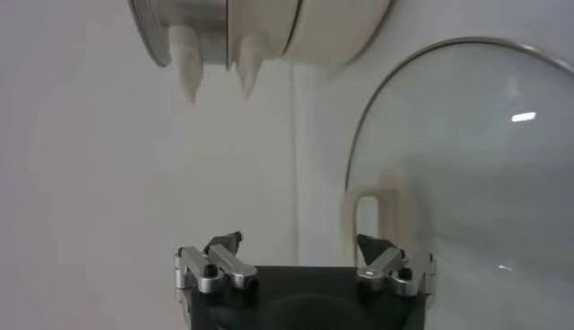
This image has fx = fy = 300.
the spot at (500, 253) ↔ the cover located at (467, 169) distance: 5.7 cm
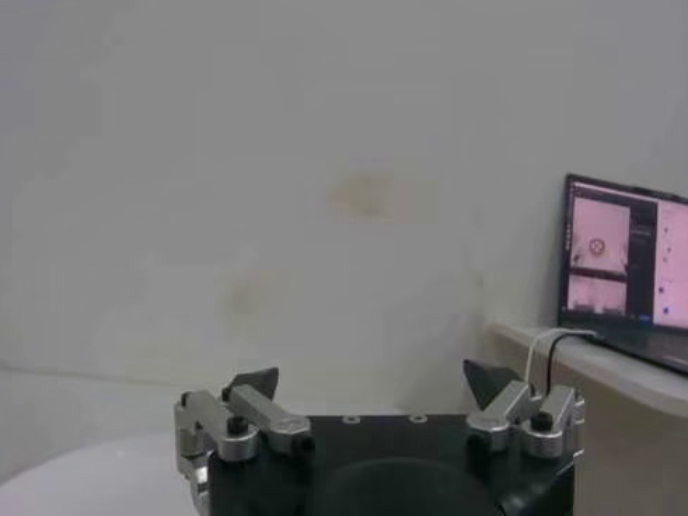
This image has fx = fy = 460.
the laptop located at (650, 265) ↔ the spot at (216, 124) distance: 74.6 cm
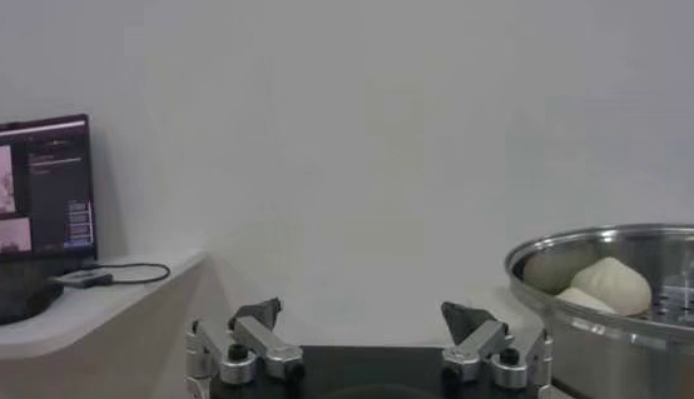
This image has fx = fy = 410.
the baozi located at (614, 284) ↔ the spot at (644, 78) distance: 37.7 cm
